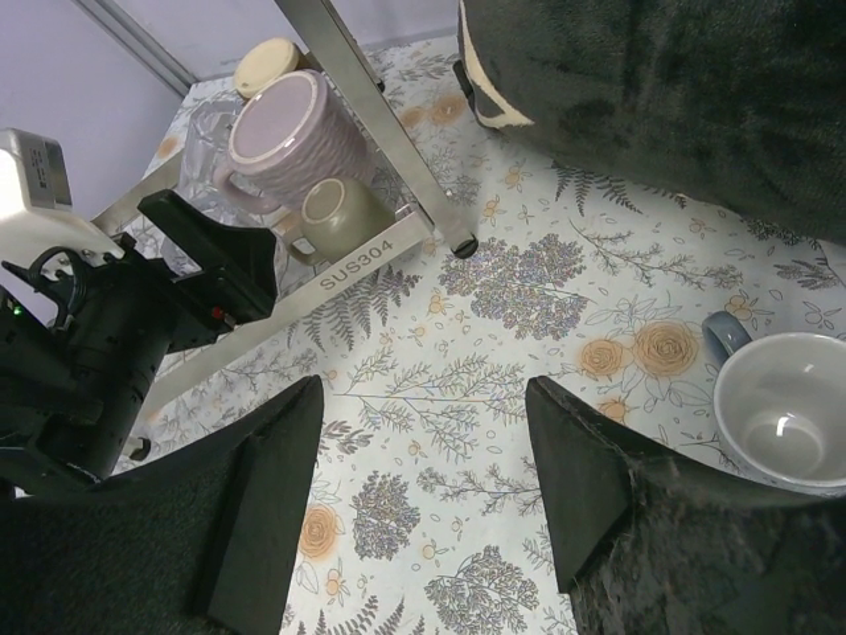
Question: how far is the lilac mug in front of gripper along the direction its pointing
1. 17 cm
2. 27 cm
3. 10 cm
Answer: 2

Question: how far left-right is the cup at column 341, row 214 relative to the hand
1. 6 cm left
2. 6 cm right
Answer: 1

Question: How much lateral travel brings the tool tip in line with the lilac mug?
1. 10 cm left
2. 10 cm right
Answer: 1

Question: Suppose you drive the end effector forward by 12 cm. Would you still come up short of the cup at column 341, row 214?
1. Yes
2. No
Answer: 1

